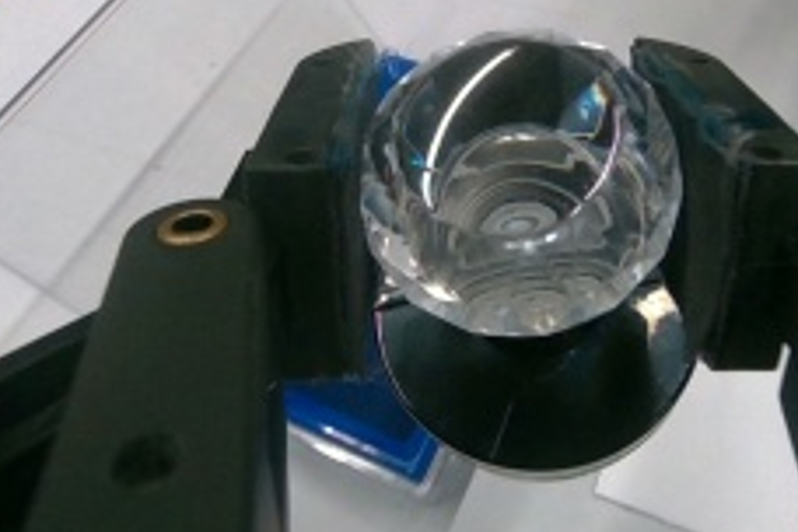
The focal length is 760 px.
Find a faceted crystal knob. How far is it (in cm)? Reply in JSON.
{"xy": [519, 152], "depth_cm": 8.9}
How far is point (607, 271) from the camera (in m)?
0.09
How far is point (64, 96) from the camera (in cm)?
20.1
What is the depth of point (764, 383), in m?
0.21
